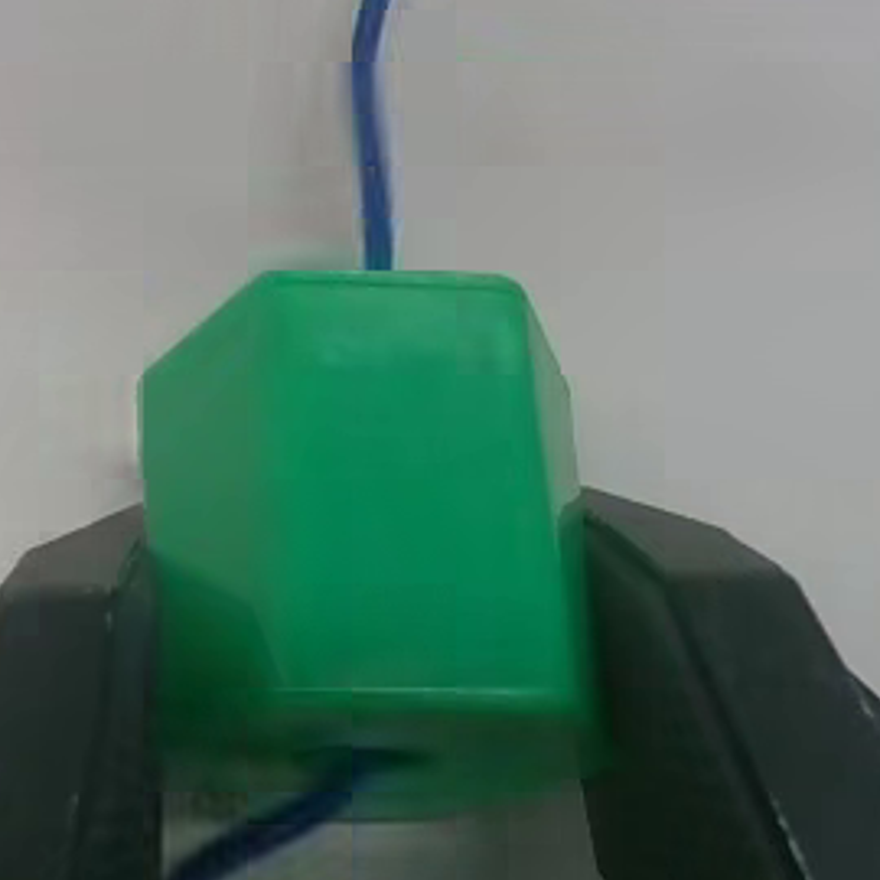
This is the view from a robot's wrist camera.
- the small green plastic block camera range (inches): 3.2
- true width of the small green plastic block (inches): 1.1
